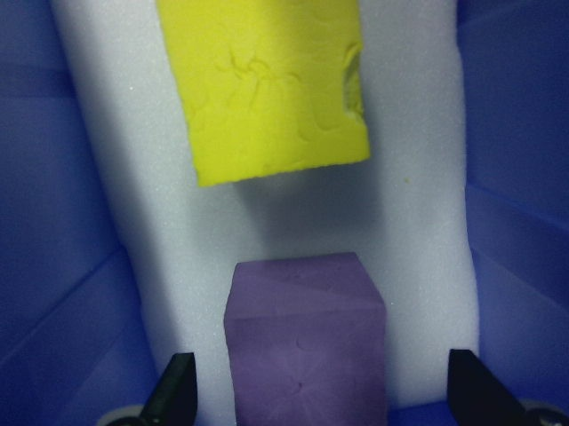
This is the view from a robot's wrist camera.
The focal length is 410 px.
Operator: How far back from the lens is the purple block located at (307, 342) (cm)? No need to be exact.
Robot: 15
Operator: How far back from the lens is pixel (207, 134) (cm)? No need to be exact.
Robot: 13
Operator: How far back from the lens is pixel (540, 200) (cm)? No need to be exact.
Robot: 15
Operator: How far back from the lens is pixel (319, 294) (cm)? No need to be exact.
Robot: 16
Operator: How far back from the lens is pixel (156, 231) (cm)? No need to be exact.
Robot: 20
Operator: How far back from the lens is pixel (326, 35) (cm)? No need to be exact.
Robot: 12
